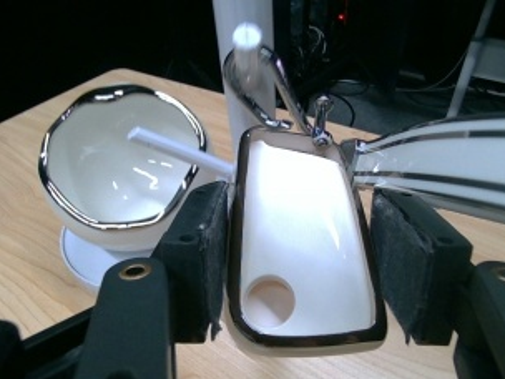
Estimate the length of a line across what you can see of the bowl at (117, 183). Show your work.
Real span ≈ 12.7 cm
Edges: (65, 227), (178, 102)
Span in pixels = sqrt((178 - 65)^2 + (227 - 102)^2) = 169 px
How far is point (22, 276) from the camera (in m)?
0.31
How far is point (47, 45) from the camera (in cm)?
100.4
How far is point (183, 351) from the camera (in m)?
0.25
